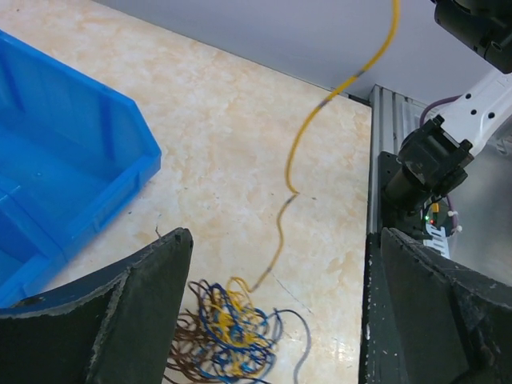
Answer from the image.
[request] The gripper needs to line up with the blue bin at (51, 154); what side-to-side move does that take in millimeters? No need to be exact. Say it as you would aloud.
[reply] Left two hundred ninety millimetres.
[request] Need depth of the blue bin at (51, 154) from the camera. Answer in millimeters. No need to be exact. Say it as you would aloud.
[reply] Four hundred twenty-four millimetres.
